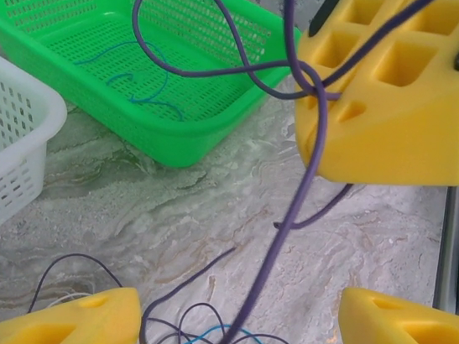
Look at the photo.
Only counting the approach direction, the green basket @ (x=181, y=148) is forward of the fingertip plane by 23.5 centimetres.
The lateral offset of the green basket @ (x=181, y=148) from the gripper fingertips is 5.6 centimetres to the left.
